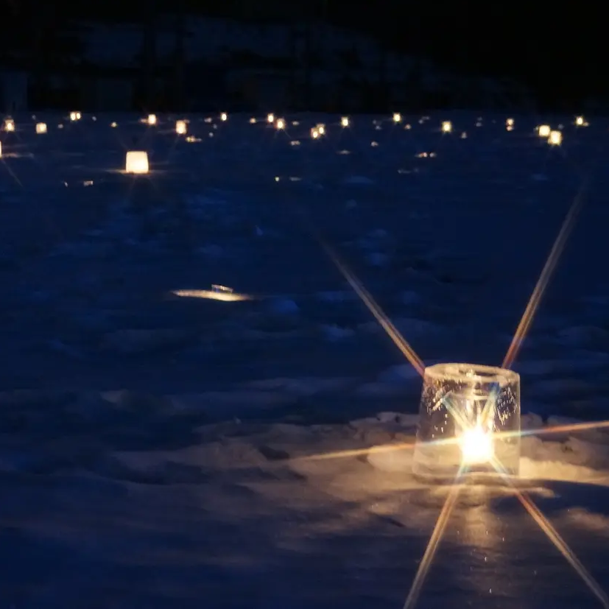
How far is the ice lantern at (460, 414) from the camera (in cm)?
321.5
